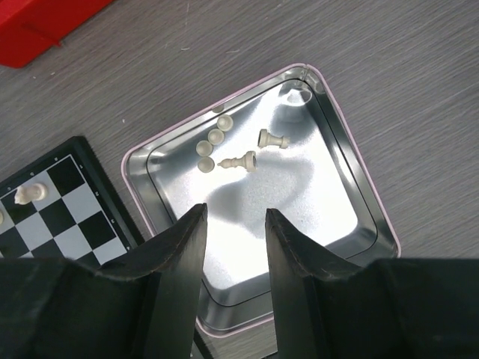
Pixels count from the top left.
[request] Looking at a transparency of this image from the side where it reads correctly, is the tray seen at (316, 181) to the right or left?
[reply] right
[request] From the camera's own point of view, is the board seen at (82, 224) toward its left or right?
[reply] left
